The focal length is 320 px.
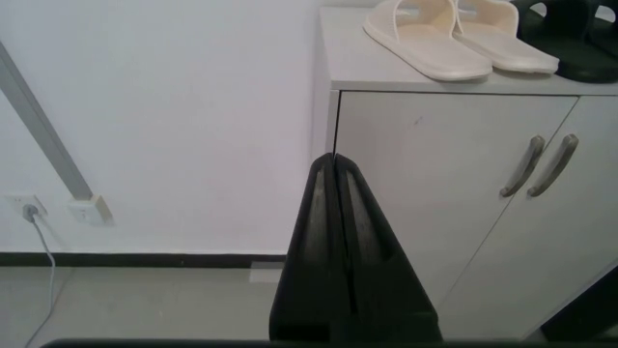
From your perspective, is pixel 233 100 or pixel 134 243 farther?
pixel 134 243

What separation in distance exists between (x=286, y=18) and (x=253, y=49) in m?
0.066

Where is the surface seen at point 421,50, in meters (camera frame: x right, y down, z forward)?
(0.101, -0.111, 0.272)

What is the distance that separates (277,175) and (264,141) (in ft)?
0.261

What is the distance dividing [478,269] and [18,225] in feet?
2.982

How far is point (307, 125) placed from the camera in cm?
54.5

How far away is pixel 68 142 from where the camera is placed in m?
0.555

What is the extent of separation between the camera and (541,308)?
0.534 metres

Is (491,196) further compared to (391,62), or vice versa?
(491,196)

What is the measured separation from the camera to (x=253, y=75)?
0.494 metres

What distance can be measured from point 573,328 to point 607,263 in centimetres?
28.1

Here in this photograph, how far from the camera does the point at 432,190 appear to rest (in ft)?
1.133

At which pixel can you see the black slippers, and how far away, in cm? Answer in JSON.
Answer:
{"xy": [584, 43], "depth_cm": 30.4}

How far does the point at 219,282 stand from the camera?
77.3cm

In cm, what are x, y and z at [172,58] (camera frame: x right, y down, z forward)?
(-20.1, -18.1, 47.4)

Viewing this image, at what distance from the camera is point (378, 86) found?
0.849ft

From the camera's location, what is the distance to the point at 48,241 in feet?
2.357
